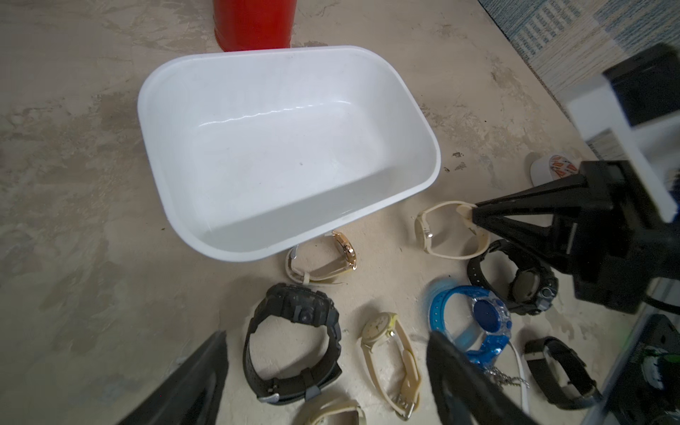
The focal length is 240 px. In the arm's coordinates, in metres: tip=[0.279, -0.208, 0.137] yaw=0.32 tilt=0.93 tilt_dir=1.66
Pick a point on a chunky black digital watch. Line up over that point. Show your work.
Chunky black digital watch: at (298, 309)
Where the gripper would land: (287, 331)
Gap right in the picture ≈ -0.001 m
Gap up in the picture ≈ 0.014 m
Picture right, in the arm's axes = (cos(yaw), sin(yaw)) = (cos(0.32), sin(0.32)) = (0.949, 0.315)
Picture up, in the arm's axes = (-sin(yaw), cos(yaw)) = (-0.315, 0.949)
Move = gap right × picture right + gap up × picture up = -0.001 × (0.949, 0.315) + 0.014 × (-0.315, 0.949) = (-0.005, 0.013) m
New position = tip + move = (0.279, -0.208) + (-0.005, 0.013) = (0.274, -0.195) m
Length of the move = √((-0.005)² + 0.013²) = 0.014 m
Lined up already (within 0.02 m)? 0.014 < 0.02, so yes
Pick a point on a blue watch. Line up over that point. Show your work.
Blue watch: at (485, 316)
Where the gripper would land: (287, 331)
Gap right in the picture ≈ 0.196 m
Gap up in the picture ≈ 0.010 m
Picture right, in the arm's axes = (cos(yaw), sin(yaw)) = (cos(0.32), sin(0.32)) = (0.949, 0.315)
Picture up, in the arm's axes = (-sin(yaw), cos(yaw)) = (-0.315, 0.949)
Move = gap right × picture right + gap up × picture up = 0.196 × (0.949, 0.315) + 0.010 × (-0.315, 0.949) = (0.183, 0.071) m
New position = tip + move = (0.279, -0.208) + (0.183, 0.071) = (0.462, -0.137) m
Length of the move = √(0.183² + 0.071²) = 0.196 m
Lined up already (within 0.02 m)? 0.196 ≥ 0.02, so no
